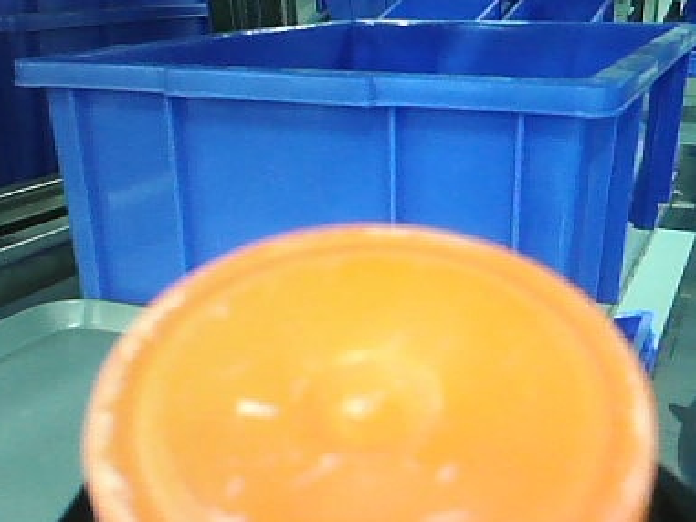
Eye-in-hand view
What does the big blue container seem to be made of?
Molded plastic

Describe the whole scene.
A blurry, round orange object fills the foreground, very close to the camera. Behind it is a large blue plastic bin, with a grey tray to the left. More blue containers and metal surfaces are visible in the background, which looks like a workshop or factory.

Quick one: depth of the spot @ (x=371, y=435)? Reply in plain English.
That's 7.6 centimetres.

What's the distance from my viewpoint to the surface at (x=112, y=344)? Reply in plain English.
Looks like 54.4 centimetres.

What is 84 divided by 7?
It's 12

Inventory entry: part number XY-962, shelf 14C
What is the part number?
The part number is XY-962.

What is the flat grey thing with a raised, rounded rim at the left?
A shallow tray

